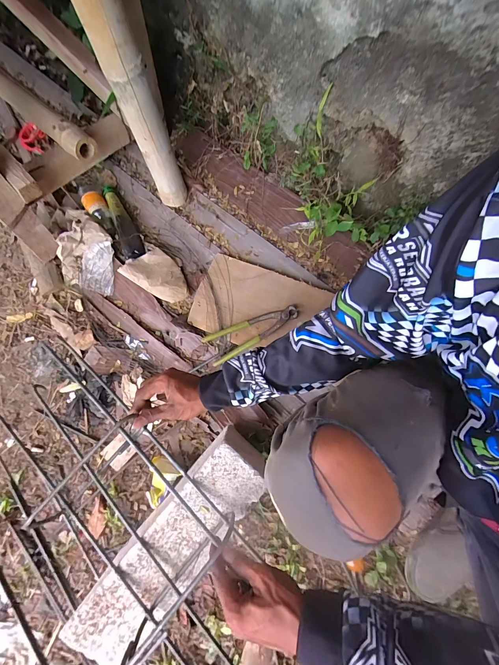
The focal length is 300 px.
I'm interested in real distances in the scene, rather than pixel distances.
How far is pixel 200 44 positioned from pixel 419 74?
1.497 feet

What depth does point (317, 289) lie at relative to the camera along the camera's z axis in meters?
0.656

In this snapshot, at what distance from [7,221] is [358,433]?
2.400 ft

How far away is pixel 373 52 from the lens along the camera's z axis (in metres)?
0.434

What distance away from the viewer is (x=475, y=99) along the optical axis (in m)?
0.398

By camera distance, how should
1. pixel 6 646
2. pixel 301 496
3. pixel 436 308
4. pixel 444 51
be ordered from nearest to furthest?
pixel 301 496 < pixel 436 308 < pixel 444 51 < pixel 6 646

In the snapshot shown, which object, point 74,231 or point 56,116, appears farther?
point 74,231

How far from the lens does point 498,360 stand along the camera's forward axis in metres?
0.212

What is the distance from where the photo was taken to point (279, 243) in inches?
27.70

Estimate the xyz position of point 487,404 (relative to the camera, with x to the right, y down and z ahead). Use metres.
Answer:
(0.199, 0.060, 0.251)

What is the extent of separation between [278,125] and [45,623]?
1126 millimetres

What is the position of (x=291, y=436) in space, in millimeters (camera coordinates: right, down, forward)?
(39, 95, 275)

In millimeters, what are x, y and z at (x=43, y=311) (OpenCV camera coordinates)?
(-506, -52, 739)

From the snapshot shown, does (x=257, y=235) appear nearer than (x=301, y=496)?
No

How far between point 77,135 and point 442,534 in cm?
100.4

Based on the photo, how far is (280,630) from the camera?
0.299 metres

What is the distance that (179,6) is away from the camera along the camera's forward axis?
1.889 ft

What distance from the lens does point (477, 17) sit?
33.3 cm

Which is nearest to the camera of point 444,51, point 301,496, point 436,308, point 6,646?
point 301,496

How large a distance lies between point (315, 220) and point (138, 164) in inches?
18.74

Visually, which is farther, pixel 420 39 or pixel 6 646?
pixel 6 646

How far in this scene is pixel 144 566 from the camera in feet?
1.439

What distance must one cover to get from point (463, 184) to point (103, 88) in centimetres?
75.2
